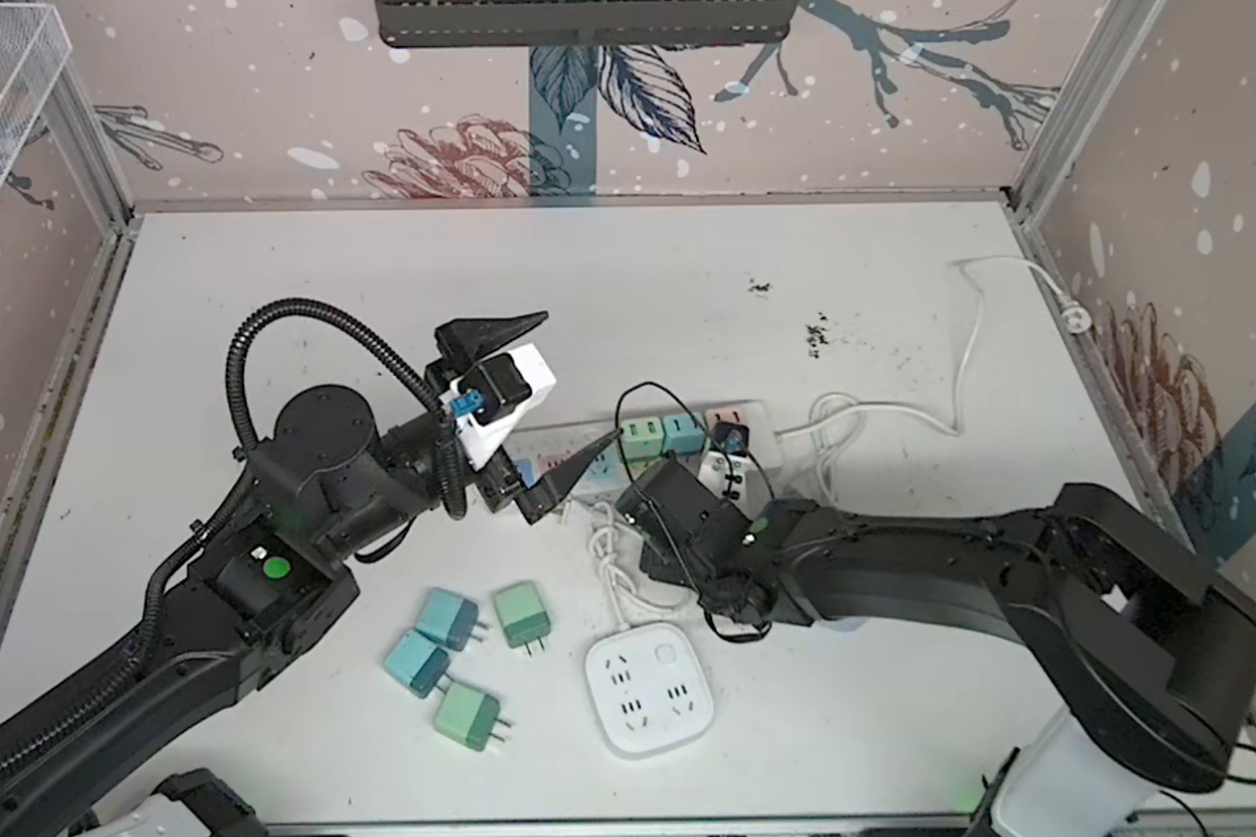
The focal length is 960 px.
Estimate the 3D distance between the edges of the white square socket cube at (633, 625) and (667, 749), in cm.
10.3
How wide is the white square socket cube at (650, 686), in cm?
10.7
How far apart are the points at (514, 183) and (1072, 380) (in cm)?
69.5
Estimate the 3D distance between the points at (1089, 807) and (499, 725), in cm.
44.6
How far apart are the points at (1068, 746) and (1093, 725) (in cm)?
7.1
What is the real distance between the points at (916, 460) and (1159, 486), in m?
0.274
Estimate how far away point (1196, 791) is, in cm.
45.6
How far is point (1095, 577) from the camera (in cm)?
51.8
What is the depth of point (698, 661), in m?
0.833
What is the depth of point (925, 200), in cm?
124.0
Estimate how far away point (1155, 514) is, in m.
1.012
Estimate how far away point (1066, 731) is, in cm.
53.3
